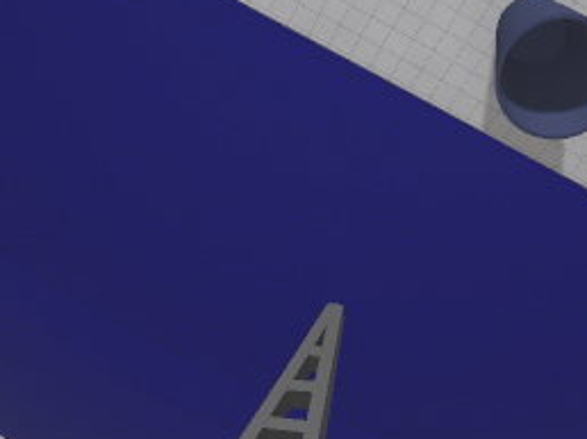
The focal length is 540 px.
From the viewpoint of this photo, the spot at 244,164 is 1.50m away.
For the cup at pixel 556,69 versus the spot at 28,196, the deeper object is the spot at 28,196.
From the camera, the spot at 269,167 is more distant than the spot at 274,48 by 0.21m.
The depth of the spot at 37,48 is 1.44m.
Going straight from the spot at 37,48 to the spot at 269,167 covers 0.78m.
